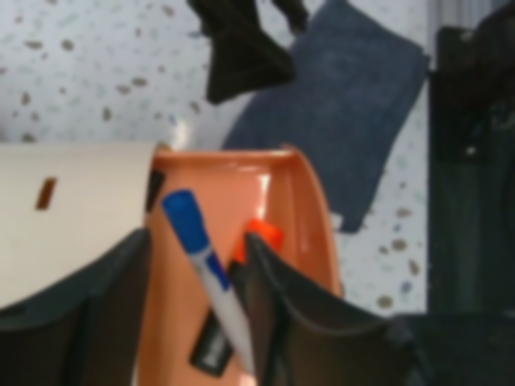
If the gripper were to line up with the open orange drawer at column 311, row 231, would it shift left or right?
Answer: right
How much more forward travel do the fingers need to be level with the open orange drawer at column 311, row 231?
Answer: 4.9 cm
